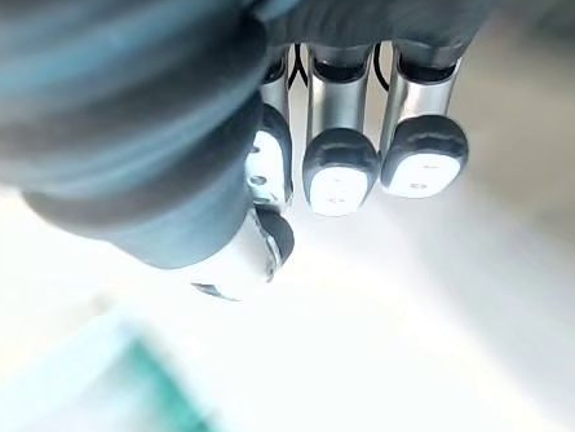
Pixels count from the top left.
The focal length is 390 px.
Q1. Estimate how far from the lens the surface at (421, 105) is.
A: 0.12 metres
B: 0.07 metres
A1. A

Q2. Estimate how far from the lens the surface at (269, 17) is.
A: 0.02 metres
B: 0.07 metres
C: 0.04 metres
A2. B

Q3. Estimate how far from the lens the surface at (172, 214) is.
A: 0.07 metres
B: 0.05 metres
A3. A

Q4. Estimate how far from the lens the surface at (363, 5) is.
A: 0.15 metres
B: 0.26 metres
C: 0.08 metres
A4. C

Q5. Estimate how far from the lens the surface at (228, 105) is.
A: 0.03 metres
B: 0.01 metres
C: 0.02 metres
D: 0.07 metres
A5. D

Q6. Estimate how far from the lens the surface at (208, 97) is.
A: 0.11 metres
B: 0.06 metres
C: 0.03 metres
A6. B

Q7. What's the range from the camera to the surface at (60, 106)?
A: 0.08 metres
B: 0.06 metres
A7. B

